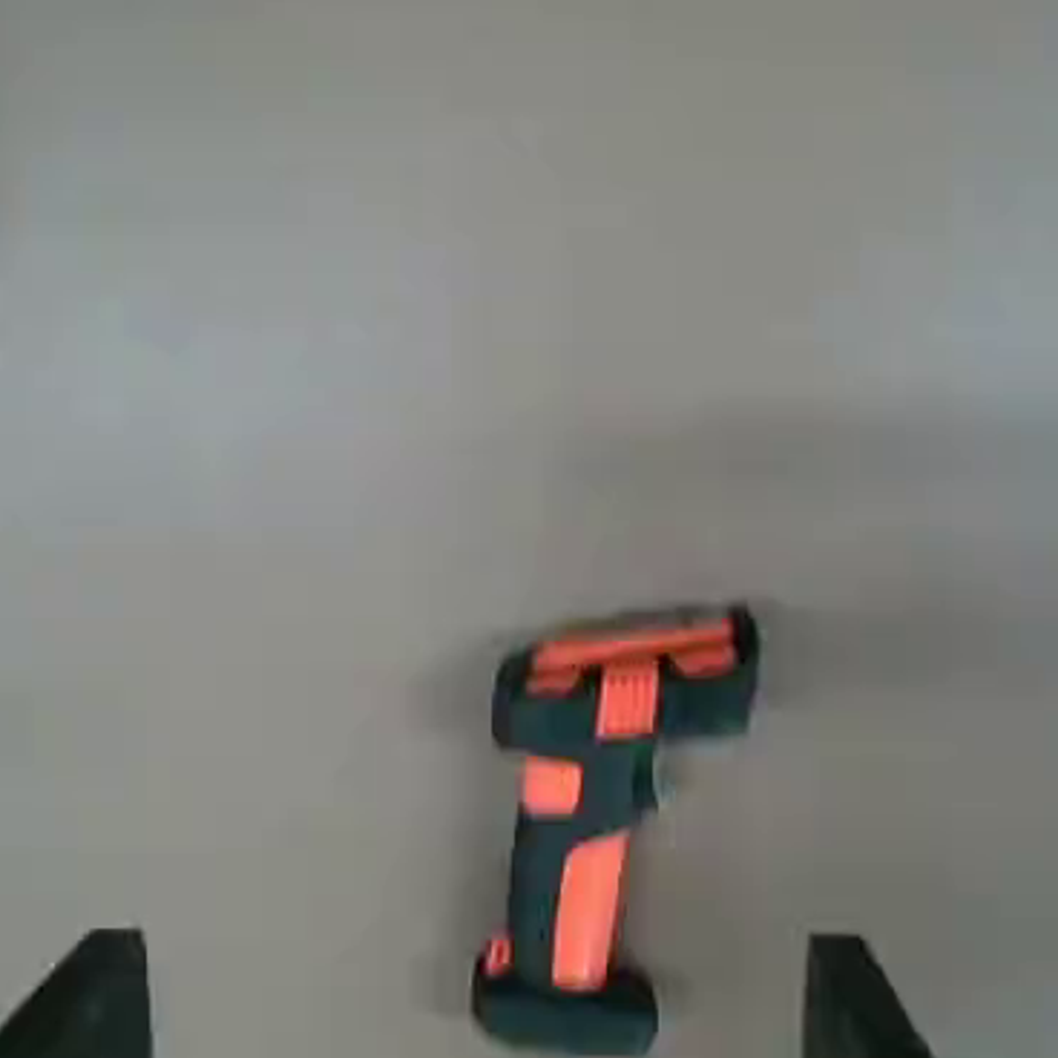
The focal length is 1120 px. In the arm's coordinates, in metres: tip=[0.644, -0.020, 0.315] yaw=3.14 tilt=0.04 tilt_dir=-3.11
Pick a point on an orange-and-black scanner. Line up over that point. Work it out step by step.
Orange-and-black scanner: pixel (585, 702)
Spot straight below the gripper: (509, 614)
Gap right in the image ≈ 0.028 m
Gap up in the image ≈ -0.025 m
Image right, in the arm's axes = (cos(yaw), sin(yaw)) = (cos(3.14), sin(3.14)) = (-1.000, 0.002)
Image up, in the arm's axes = (-sin(yaw), cos(yaw)) = (-0.002, -1.000)
Move = gap right × image right + gap up × image up = 0.028 × (-1.000, 0.002) + (-0.025) × (-0.002, -1.000) = (-0.028, 0.025) m
New position = tip + move = (0.644, -0.020) + (-0.028, 0.025) = (0.616, 0.005) m
Length of the move = √((-0.028)² + 0.025²) = 0.038 m
Lined up already (within 0.02 m)? 0.038 ≥ 0.02, so no
